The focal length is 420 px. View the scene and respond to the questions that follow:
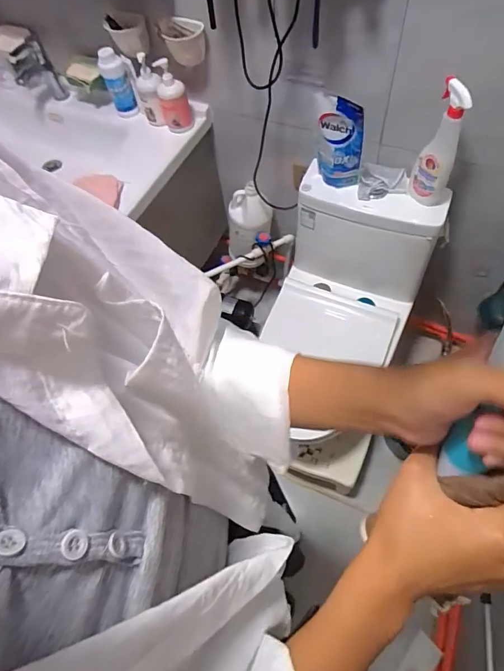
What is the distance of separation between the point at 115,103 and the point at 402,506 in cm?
130.4

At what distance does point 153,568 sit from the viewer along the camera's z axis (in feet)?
0.78

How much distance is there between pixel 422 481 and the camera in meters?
0.29

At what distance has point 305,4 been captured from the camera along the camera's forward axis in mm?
771

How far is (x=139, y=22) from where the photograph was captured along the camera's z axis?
3.167 ft

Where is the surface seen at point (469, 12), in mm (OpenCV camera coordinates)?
(406, -604, 706)

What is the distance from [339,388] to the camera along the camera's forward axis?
30.8cm

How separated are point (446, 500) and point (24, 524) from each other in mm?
242

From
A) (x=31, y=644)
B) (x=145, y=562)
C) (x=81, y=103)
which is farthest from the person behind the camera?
(x=81, y=103)

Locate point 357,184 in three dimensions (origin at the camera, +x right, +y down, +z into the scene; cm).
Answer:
(27.9, -40.0, 105.1)

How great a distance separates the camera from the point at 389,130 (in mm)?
1021

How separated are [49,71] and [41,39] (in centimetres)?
10.3

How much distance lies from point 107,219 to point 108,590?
0.24 metres

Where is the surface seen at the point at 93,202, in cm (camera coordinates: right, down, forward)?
(-11.8, -10.1, 31.3)

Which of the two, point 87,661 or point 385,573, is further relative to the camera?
point 385,573

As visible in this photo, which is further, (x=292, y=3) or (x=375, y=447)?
(x=375, y=447)

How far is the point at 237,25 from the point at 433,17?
439 mm

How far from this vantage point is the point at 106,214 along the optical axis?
31.7cm

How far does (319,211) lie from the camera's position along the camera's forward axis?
111.2cm

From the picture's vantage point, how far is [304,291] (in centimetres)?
131.0

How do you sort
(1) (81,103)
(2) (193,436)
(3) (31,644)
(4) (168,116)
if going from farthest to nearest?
(1) (81,103), (4) (168,116), (2) (193,436), (3) (31,644)

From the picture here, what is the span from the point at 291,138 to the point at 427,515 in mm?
1124

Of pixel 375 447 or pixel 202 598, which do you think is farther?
pixel 375 447
